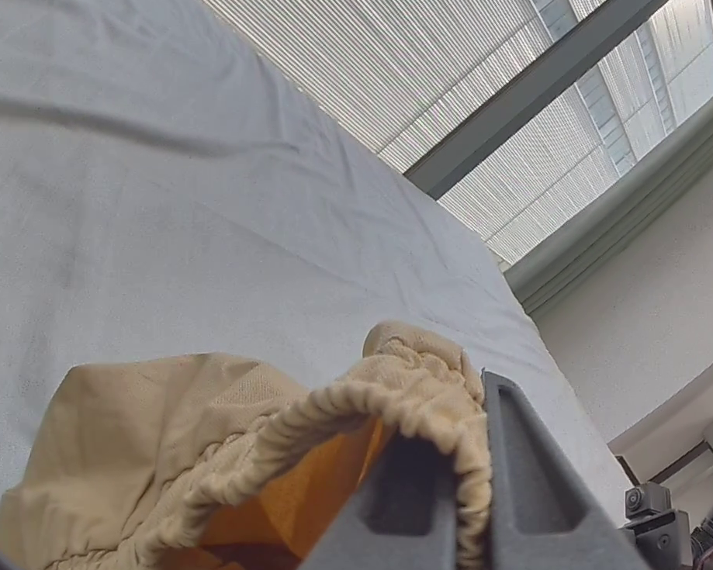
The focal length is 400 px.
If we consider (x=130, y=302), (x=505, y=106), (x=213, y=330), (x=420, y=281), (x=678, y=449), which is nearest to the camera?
(x=130, y=302)

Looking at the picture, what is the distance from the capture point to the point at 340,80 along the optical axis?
115.8cm

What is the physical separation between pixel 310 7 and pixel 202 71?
0.552m

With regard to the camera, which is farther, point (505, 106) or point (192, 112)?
point (505, 106)

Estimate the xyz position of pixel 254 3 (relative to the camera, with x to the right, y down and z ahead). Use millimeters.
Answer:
(-320, -734, 934)

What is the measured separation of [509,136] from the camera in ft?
4.246

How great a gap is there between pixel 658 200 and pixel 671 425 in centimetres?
144.1

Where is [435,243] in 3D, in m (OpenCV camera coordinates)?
(0.209, -0.107, 1.067)

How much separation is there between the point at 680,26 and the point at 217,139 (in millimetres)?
1868

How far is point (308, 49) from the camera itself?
1062mm

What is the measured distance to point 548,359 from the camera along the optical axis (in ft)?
3.903

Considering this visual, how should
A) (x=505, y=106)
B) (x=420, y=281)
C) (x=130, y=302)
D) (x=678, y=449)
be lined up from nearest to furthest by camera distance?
(x=130, y=302) → (x=420, y=281) → (x=505, y=106) → (x=678, y=449)

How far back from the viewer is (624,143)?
1512 mm

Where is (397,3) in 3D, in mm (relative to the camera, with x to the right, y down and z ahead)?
(87, -822, 1000)

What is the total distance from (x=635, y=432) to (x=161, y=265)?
231.8cm

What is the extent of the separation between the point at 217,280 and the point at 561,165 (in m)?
1.585

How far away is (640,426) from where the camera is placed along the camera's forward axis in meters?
1.761

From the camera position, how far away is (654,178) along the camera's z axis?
151.2 cm

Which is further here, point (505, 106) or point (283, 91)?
point (505, 106)

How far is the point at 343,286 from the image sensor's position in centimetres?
58.7

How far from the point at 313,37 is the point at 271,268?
2.887 ft

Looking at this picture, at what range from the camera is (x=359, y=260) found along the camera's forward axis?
674 mm
